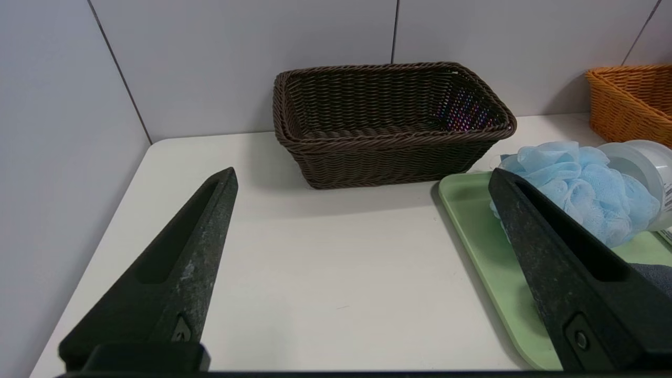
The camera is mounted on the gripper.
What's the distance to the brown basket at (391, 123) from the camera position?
574 millimetres

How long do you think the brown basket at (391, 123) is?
292 millimetres

